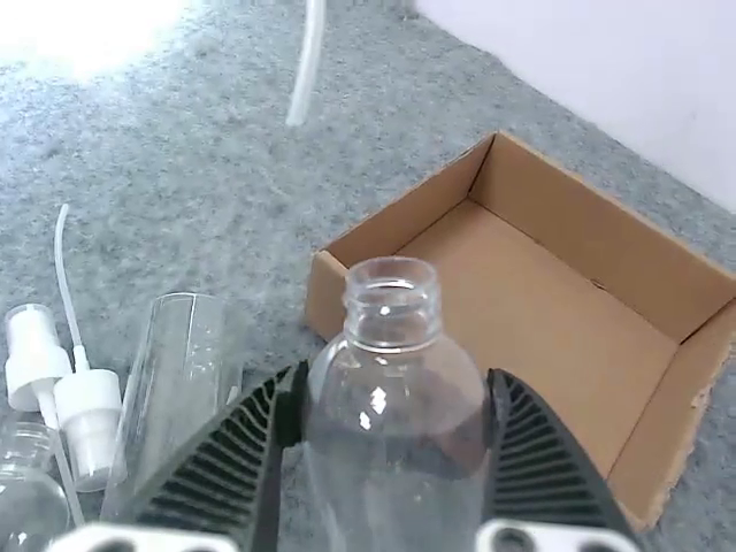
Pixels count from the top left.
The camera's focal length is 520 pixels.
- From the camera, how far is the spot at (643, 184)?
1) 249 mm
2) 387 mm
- 2) 387 mm
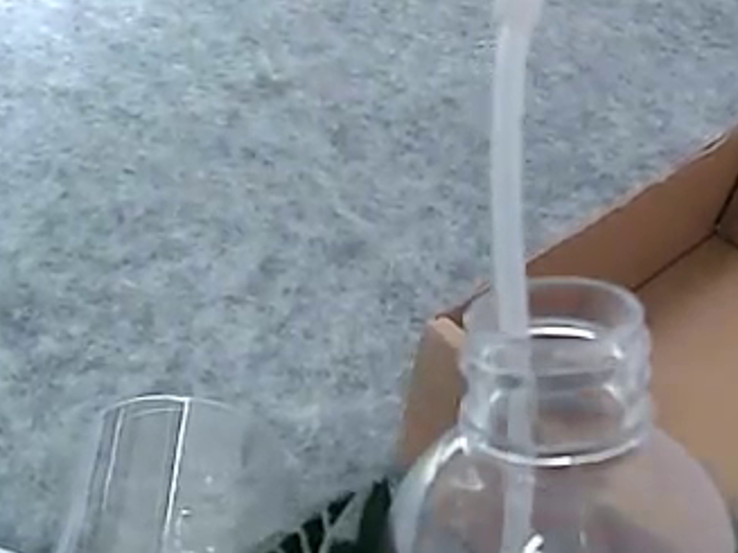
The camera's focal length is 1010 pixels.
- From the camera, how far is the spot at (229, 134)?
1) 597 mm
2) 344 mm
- 2) 344 mm
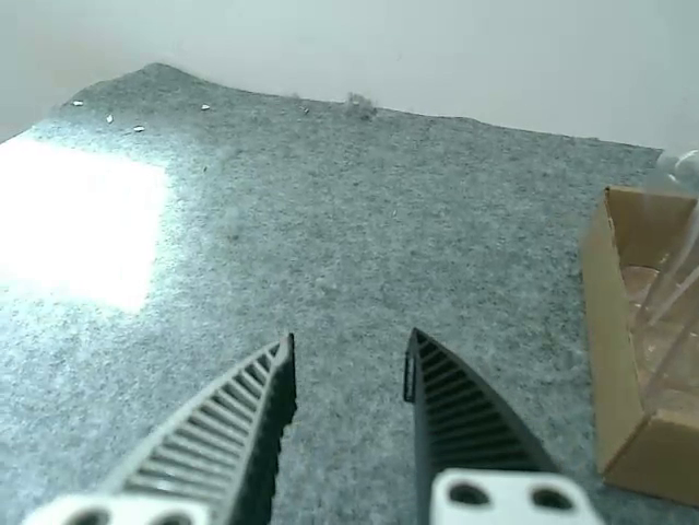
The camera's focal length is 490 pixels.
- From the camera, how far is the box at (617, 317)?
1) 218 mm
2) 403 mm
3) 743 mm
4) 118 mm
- 1) 218 mm
